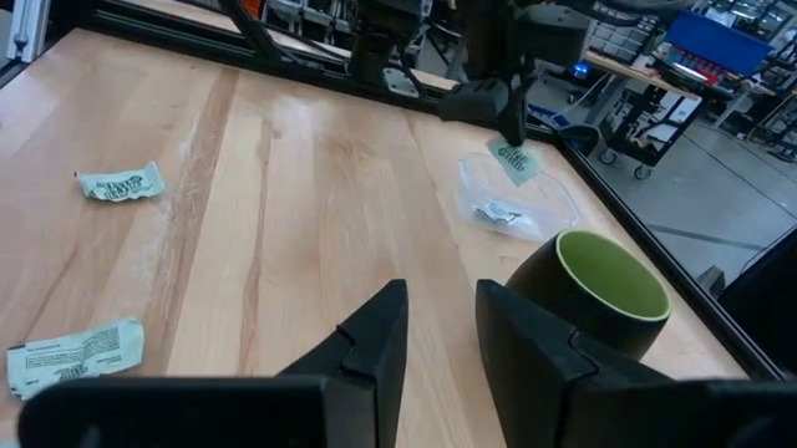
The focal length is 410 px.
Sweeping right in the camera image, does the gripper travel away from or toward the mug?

toward

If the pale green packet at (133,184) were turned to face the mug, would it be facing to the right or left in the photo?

right

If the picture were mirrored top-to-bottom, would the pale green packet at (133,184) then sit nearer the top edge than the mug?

no

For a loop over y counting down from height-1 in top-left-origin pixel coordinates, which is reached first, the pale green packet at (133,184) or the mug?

the mug

